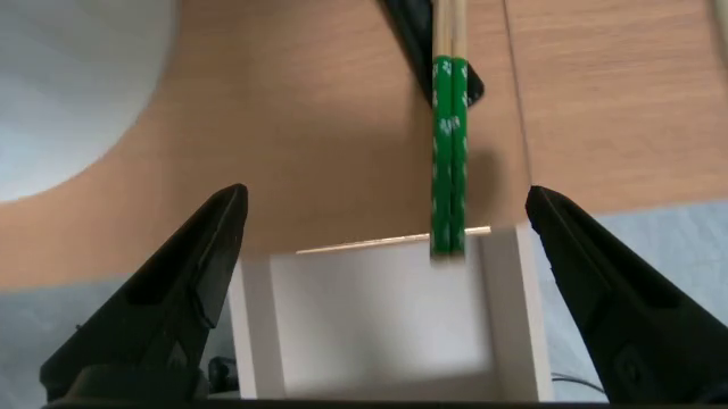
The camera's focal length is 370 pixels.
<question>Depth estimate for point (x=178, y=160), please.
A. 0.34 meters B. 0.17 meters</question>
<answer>B</answer>
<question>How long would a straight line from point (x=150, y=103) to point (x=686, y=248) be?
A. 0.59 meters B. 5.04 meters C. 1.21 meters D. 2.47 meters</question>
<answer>C</answer>
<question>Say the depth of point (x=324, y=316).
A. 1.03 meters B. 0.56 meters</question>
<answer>B</answer>
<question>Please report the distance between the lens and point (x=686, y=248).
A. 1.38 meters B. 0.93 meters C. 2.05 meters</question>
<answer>B</answer>
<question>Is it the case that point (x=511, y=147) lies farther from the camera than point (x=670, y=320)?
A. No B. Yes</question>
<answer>B</answer>
